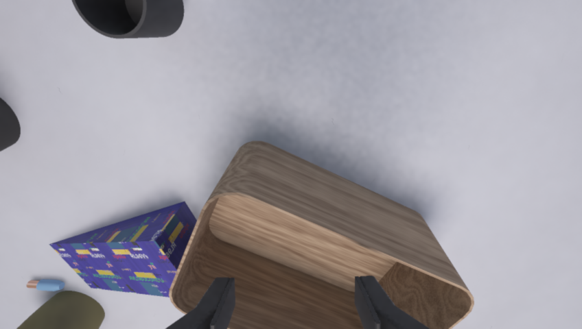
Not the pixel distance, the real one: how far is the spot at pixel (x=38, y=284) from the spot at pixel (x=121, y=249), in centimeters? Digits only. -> 16
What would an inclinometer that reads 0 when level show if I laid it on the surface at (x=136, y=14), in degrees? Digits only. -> 0
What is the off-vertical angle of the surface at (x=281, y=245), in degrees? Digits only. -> 90
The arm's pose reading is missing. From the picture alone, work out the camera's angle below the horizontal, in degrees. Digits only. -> 64
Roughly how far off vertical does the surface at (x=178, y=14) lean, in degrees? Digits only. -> 1
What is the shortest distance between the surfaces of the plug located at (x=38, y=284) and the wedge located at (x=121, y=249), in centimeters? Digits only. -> 2
